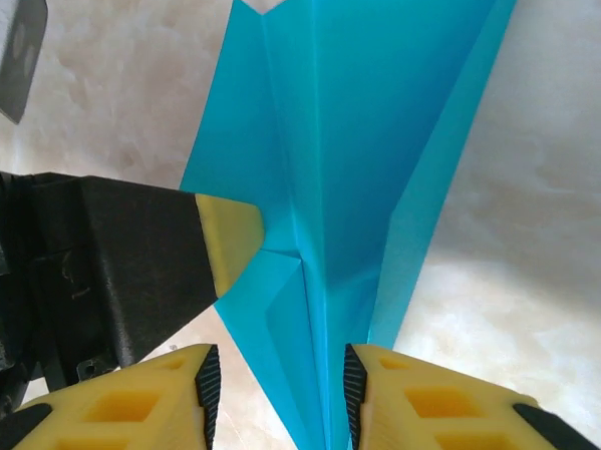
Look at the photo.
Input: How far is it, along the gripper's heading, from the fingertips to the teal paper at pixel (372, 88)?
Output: Estimated 0.079 meters.
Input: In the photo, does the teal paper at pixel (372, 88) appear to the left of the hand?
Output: Nope
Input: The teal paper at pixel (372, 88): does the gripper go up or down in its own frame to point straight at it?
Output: Move the gripper up.
